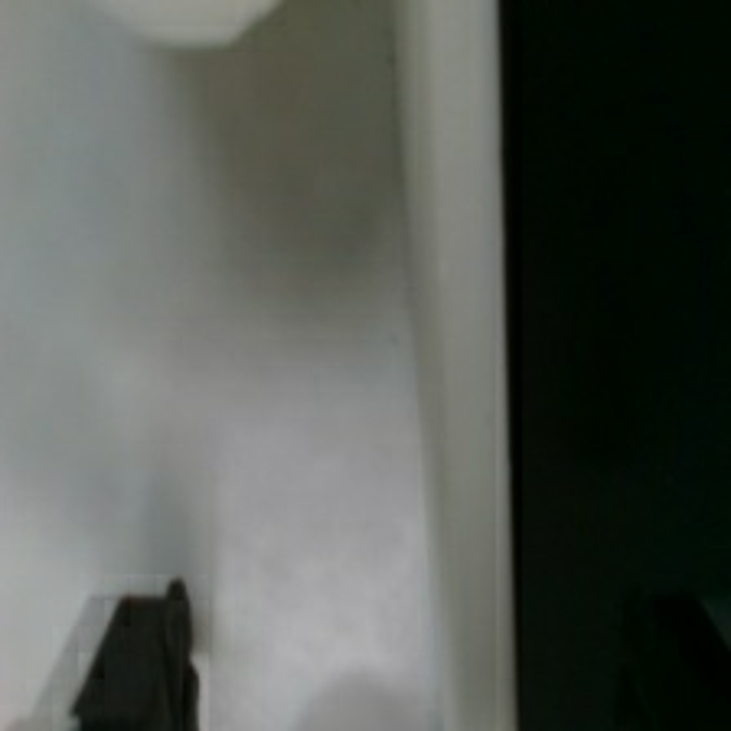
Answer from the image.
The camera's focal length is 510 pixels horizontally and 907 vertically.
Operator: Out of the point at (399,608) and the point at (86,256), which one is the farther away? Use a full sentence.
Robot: Of the point at (399,608) and the point at (86,256), the more remote from the camera is the point at (399,608).
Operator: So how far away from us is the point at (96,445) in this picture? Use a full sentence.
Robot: The range from the camera to the point at (96,445) is 86mm.
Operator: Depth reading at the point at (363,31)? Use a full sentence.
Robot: From the lens, the point at (363,31) is about 77mm away.
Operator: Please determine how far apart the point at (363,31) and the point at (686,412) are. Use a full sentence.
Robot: The direct distance between the point at (363,31) and the point at (686,412) works out to 72mm.
